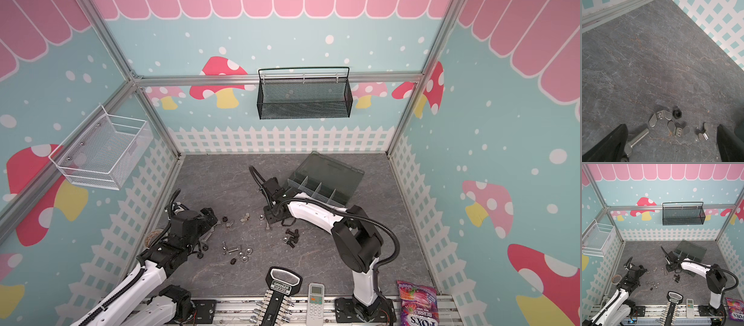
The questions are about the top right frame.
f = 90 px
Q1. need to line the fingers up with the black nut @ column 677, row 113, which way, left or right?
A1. Going by the photo, right.

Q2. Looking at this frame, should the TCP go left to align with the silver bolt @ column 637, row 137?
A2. yes

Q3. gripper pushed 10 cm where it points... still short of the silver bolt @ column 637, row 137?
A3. no

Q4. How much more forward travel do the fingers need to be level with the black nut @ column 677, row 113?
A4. It's 113 mm.

